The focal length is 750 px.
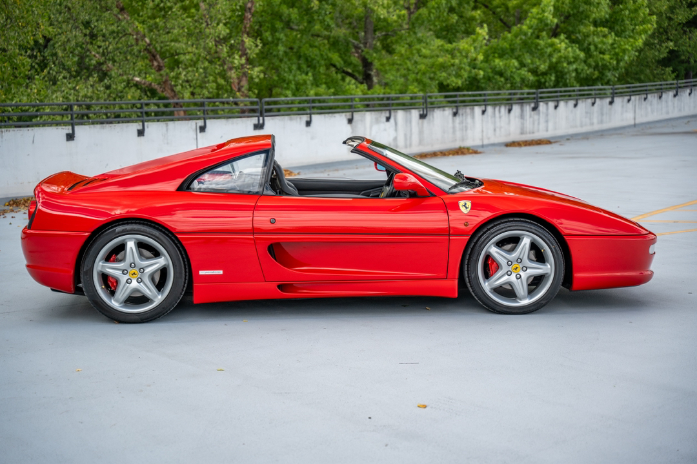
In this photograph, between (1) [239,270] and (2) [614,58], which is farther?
(2) [614,58]

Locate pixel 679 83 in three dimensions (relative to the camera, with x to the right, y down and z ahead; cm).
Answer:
(1733, -778, 3909)

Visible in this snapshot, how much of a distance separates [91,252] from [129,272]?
286 millimetres

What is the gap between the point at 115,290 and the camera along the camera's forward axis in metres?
5.25

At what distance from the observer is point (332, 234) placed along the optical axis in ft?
16.8

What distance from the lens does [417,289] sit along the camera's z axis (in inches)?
206

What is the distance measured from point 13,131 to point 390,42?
21928 millimetres

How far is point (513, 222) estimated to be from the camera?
5.23 m

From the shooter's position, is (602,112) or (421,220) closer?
(421,220)

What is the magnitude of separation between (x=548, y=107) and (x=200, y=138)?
1547 cm

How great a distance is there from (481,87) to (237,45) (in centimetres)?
1251

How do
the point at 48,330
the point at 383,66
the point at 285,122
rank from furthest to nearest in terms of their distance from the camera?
the point at 383,66, the point at 285,122, the point at 48,330

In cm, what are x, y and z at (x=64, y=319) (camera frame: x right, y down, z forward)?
(-205, 63, 541)

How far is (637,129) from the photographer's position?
3103cm

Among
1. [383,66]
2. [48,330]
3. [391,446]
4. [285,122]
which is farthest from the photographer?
[383,66]

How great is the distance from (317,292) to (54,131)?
11.2 m

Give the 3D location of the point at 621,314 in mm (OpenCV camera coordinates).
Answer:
(1963, 596, 5371)

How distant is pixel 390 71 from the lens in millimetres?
30734

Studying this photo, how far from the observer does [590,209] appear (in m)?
5.34

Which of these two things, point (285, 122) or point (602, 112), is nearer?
point (285, 122)

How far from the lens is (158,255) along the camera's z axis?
16.9 feet

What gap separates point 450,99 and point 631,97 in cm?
1225

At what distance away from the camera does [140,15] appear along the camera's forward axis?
24.3m
